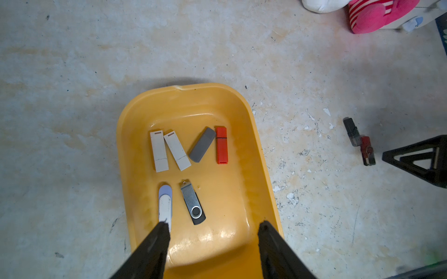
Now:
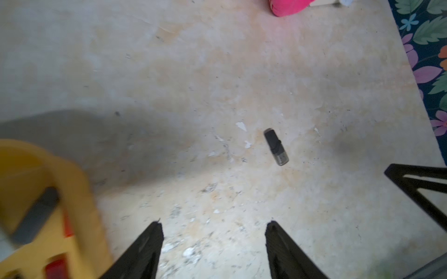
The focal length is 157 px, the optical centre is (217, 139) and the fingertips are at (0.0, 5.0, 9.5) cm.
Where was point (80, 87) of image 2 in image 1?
[223, 65]
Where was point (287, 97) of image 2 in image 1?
[360, 96]
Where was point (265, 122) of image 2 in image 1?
[343, 112]
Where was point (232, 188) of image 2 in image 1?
[320, 156]
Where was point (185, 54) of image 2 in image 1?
[289, 52]
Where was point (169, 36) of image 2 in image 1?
[279, 37]
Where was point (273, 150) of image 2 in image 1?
[350, 134]
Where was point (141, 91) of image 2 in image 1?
[260, 74]
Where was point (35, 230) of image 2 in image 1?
[202, 153]
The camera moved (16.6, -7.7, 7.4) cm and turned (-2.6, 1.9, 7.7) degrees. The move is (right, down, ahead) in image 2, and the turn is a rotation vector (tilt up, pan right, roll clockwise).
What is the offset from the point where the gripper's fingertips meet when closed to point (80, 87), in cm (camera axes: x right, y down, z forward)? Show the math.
Same point in image 1: (223, 65)
Lens distortion: small
Corrected for the turn = (223, 65) rotated by (2.6, -1.9, -7.7) degrees = (207, 56)
Shift in x = 207 − 80 = 127 px
Pixels from centre = 207 − 217 = -10 px
Depth = (focal length × move right − pixels from centre × move ahead) ÷ shift = (157 × 16.6 − (-10) × 7.4) ÷ 127 = (2606.2 − (-74)) ÷ 127 = 2680.2 ÷ 127 = 21.1 cm
Right of the camera ≈ -18.4 cm
Down from the camera ≈ -6.6 cm
Offset = (right, down, depth) − fingertips = (-18.4, -6.6, 21.1) − (0.0, 5.0, 9.5) = (-18.4, -11.6, 11.6) cm
Between the fingers? no
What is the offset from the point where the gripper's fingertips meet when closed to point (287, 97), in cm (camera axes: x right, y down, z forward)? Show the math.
Same point in image 1: (360, 96)
Lens distortion: small
Corrected for the turn = (360, 96) rotated by (2.6, -1.9, -7.7) degrees = (346, 71)
Shift in x = 346 − 287 = 59 px
Pixels from centre = 346 − 217 = 129 px
Depth = (focal length × move right − pixels from centre × move ahead) ÷ shift = (157 × 16.6 − 129 × 7.4) ÷ 59 = (2606.2 − 954.6) ÷ 59 = 1651.6 ÷ 59 = 28.0 cm
Right of the camera ≈ 12.6 cm
Down from the camera ≈ -7.1 cm
Offset = (right, down, depth) − fingertips = (12.6, -7.1, 28.0) − (0.0, 5.0, 9.5) = (12.6, -12.1, 18.5) cm
Between the fingers? no
